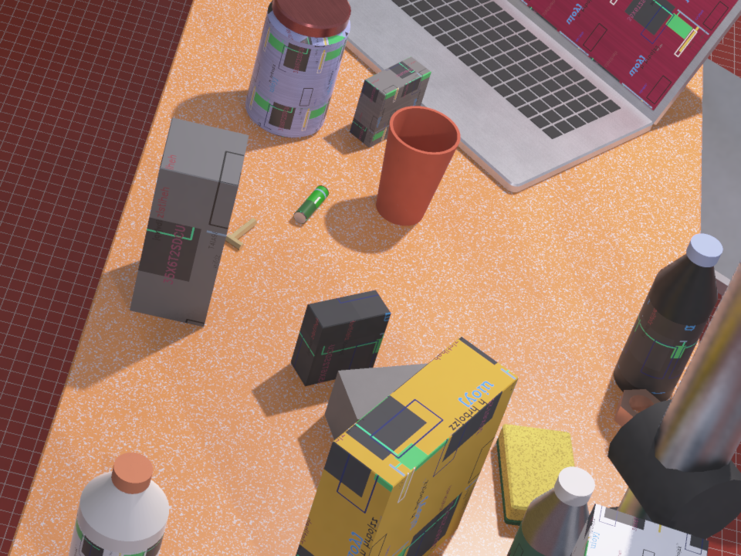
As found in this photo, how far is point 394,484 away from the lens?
1544 mm

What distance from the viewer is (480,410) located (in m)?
1.620

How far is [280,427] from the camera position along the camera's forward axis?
1.826 m

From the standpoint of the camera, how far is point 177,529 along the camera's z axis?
5.641 feet

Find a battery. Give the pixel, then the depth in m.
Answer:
(311, 204), 2.025 m

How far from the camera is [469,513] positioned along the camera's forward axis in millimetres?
1805

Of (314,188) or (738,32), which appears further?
(738,32)

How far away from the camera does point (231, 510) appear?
1747mm

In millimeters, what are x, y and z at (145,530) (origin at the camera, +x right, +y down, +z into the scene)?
(-171, 192, 1572)

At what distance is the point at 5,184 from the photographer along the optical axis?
3.213 meters

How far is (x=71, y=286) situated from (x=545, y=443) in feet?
4.538

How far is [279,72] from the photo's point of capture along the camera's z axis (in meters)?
2.052

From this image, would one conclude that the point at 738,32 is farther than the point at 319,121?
Yes

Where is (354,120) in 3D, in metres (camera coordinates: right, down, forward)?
(-0.016, -0.162, 2.126)

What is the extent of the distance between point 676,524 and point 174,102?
0.738 meters

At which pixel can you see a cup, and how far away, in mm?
(414, 162), 1986 mm

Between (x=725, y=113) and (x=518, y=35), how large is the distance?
76.2cm

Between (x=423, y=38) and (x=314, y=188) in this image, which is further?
(x=423, y=38)

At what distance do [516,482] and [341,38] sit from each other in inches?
19.62
